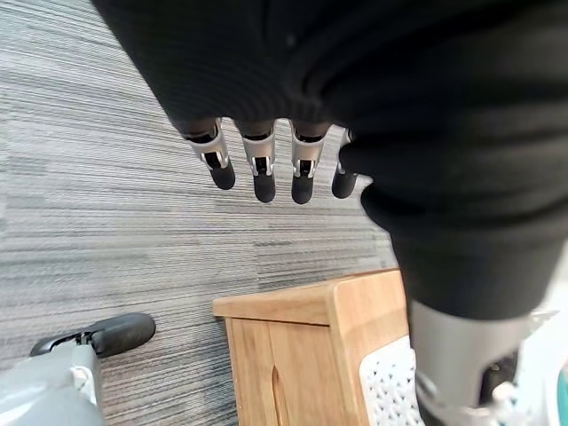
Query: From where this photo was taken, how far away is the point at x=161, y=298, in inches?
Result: About 20.7 in
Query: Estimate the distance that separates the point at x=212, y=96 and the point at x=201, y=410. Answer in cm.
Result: About 60.1 cm
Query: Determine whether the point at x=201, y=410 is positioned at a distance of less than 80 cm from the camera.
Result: Yep
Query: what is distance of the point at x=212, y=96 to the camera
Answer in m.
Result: About 0.076 m
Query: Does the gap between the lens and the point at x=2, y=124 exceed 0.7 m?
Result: Nope
